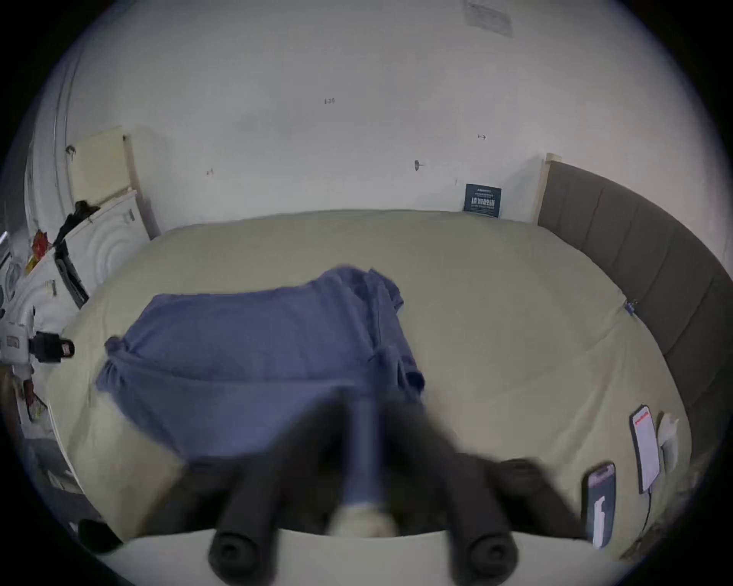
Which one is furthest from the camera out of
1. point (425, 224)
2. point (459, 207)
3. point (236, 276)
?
point (459, 207)

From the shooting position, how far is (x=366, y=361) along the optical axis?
0.835ft

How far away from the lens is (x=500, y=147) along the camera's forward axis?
66.7 centimetres

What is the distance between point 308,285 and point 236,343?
0.166 meters

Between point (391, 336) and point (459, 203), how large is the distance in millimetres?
826

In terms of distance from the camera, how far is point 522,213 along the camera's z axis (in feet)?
2.719

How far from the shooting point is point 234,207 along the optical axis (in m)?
0.904

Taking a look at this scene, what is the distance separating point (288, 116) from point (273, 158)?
0.633ft

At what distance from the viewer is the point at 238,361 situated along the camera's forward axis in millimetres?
271

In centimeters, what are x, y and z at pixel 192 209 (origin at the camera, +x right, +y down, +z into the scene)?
(-97.4, -47.3, 90.0)

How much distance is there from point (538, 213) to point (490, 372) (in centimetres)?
91.3

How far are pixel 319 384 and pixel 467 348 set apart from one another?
0.213 meters

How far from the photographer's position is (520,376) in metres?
0.243

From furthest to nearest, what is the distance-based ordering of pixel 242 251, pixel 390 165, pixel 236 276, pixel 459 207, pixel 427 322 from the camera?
1. pixel 459 207
2. pixel 390 165
3. pixel 242 251
4. pixel 236 276
5. pixel 427 322

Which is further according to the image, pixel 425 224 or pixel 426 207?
pixel 426 207

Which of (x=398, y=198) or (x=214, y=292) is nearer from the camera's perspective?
(x=214, y=292)

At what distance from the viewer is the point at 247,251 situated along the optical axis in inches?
22.59

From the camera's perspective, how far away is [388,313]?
0.981 feet

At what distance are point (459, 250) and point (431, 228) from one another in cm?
15.2

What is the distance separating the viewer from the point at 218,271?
1.599ft

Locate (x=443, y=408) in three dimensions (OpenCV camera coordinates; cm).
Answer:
(9.3, 13.8, 22.8)

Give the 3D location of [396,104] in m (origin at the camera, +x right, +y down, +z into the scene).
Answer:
(0.114, -0.725, 0.617)
